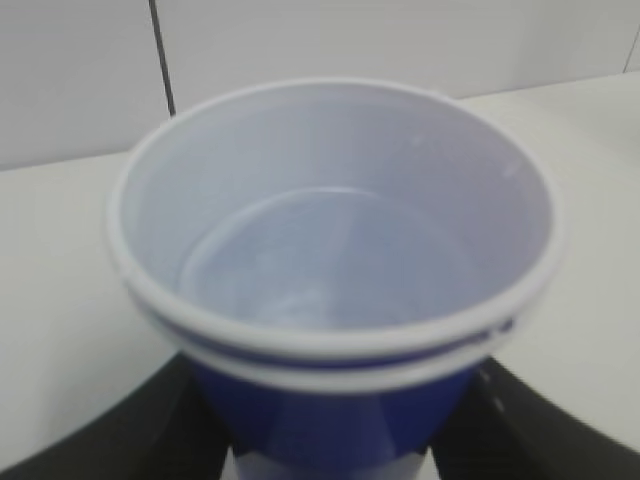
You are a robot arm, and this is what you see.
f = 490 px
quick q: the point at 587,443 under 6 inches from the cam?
yes

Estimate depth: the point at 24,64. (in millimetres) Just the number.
264

